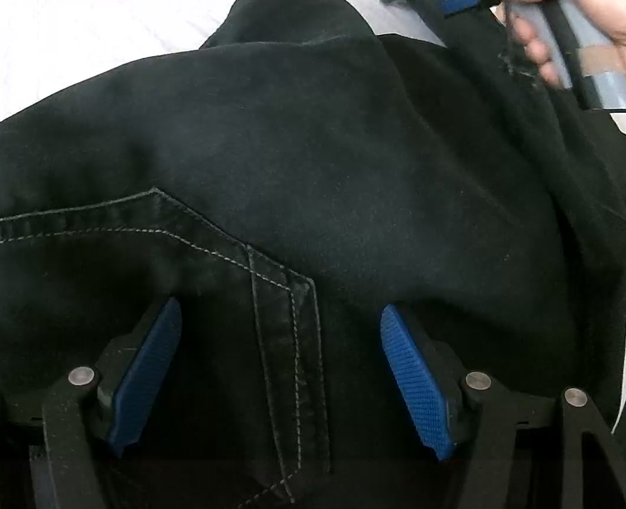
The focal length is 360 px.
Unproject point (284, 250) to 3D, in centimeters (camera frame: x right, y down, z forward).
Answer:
(-1.1, -0.2, 14.3)

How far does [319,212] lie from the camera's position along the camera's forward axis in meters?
0.142

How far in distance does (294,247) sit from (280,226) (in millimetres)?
10

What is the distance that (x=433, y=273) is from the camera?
0.145 m

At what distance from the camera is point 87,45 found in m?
0.188

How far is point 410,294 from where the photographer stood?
0.475 ft

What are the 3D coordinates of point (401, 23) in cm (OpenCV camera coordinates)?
(9.8, -24.0, 32.0)

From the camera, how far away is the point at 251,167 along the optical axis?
0.141m

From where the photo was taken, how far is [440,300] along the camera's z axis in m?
0.146

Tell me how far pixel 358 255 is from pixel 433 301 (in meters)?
0.038

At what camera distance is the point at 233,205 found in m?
0.141

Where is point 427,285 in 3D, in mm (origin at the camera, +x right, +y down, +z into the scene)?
(47, 13, 145)

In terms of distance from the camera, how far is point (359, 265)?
0.467 feet

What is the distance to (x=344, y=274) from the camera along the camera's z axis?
143 millimetres
